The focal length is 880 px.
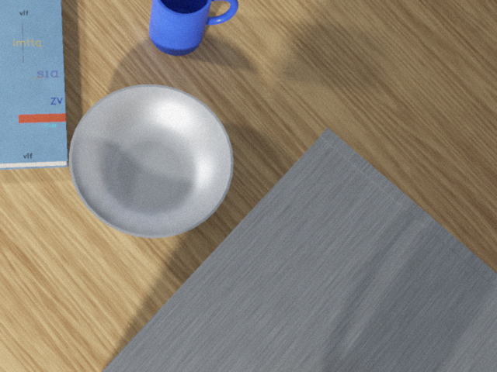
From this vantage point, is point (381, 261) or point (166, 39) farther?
point (166, 39)

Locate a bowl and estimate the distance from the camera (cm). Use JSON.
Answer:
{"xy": [151, 161], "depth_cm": 104.2}

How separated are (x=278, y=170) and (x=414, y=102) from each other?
205 mm

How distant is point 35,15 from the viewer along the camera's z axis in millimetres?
1058

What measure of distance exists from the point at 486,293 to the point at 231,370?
235 mm

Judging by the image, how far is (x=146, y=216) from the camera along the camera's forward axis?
1.015 m

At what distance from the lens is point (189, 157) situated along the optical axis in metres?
1.050

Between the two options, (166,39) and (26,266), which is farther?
(166,39)

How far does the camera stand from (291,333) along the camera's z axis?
72.8cm

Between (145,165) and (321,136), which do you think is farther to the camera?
(145,165)

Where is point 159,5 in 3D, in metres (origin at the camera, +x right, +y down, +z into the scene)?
(-0.101, -0.205, 1.004)

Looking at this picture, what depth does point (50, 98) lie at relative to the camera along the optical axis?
1.028 metres

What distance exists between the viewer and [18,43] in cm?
104.3

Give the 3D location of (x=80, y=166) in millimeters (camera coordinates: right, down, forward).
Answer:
(-190, -22, 998)

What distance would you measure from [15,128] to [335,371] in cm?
49.3

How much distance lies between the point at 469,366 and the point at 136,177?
458 millimetres

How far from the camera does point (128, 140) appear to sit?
1.044 metres

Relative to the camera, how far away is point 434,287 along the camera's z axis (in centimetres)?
76.1
